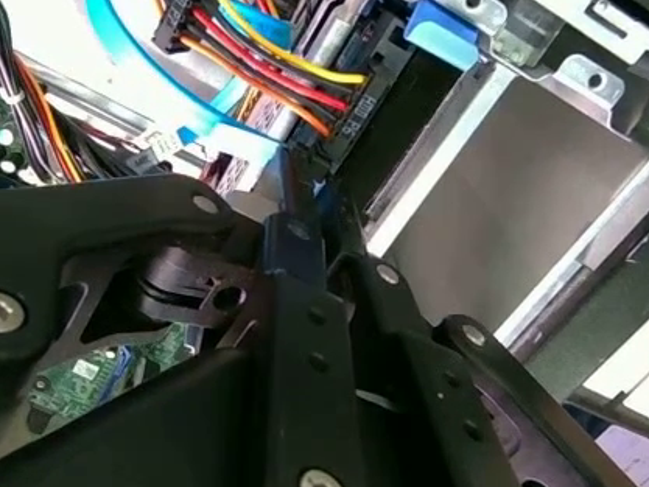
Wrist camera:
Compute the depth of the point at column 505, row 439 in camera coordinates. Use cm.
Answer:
10.9 centimetres
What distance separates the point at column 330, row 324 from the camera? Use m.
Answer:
0.093 metres
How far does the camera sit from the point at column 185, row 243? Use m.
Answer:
0.105 metres
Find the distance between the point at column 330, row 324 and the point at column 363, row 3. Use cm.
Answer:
9.2 centimetres
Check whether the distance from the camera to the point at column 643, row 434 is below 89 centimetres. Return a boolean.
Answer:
true
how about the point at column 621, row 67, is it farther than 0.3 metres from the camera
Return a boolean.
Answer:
false
